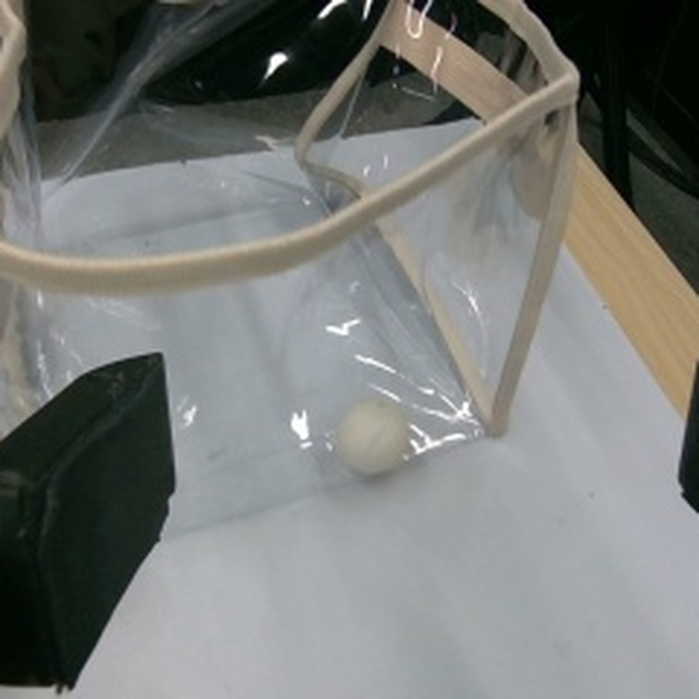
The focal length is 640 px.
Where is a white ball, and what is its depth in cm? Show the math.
Pixel: (374, 429)
Edge pixels: (372, 397), (372, 473)
Apparent span = 473 - 397 = 76 px
Physical span ≈ 4.4 cm
Depth = focal length * physical span / apparent span = 640 * 4.4 / 76 = 37.1 cm
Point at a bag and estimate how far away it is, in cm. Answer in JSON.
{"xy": [295, 237], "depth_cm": 15.4}
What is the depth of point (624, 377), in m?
0.406
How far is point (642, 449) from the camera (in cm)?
37.9
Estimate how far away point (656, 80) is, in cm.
141.6
